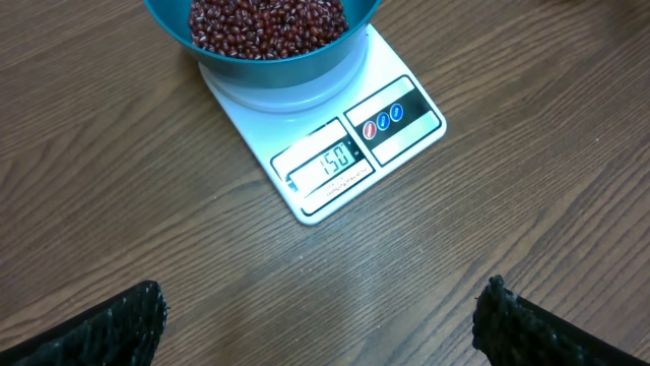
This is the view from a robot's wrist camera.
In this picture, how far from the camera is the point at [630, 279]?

0.267 m

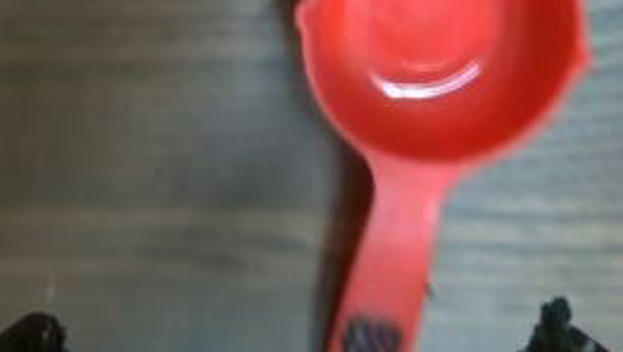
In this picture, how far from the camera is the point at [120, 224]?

0.215 m

